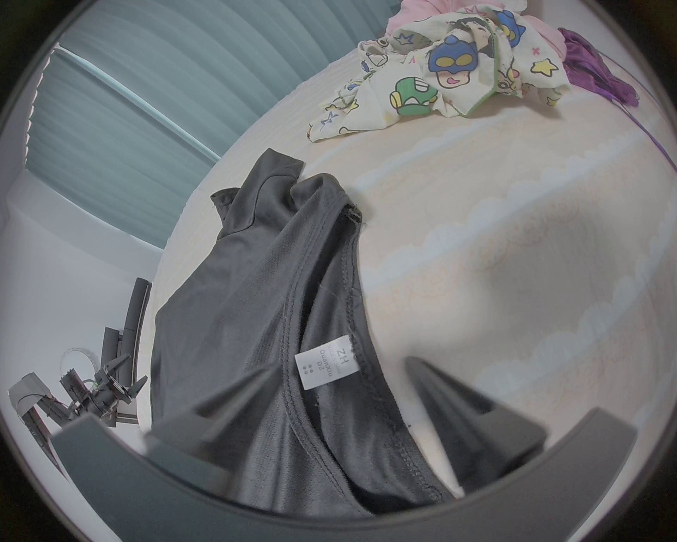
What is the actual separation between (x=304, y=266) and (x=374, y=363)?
0.298 ft

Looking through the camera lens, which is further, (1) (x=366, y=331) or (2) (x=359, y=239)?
(2) (x=359, y=239)

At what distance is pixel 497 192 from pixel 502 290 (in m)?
0.059

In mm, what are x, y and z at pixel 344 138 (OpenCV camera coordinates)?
(7, -151, 180)

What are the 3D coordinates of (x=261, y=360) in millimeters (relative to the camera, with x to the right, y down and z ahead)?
(-69, 79, 146)

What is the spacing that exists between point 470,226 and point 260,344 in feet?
0.592

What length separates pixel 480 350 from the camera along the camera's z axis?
0.064 metres

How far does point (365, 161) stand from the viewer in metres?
0.146

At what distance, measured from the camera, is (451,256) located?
0.280 ft

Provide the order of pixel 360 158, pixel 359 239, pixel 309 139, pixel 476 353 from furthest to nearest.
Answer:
pixel 309 139, pixel 360 158, pixel 359 239, pixel 476 353

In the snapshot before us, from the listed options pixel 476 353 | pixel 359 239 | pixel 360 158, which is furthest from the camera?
pixel 360 158

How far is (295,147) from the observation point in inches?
9.65

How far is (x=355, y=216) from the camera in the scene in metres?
0.130

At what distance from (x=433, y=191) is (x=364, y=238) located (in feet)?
0.179

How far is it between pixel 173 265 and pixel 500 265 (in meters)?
0.752

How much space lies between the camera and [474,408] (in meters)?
0.062

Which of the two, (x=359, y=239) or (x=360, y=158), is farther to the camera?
(x=360, y=158)

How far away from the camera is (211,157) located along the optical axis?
1118 millimetres

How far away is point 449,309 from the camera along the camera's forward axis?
78 millimetres

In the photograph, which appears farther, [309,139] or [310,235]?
[309,139]

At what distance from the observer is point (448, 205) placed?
3.72 inches

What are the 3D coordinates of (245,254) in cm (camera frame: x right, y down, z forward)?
(-12.3, -2.2, 22.7)

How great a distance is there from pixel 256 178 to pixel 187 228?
0.563 meters
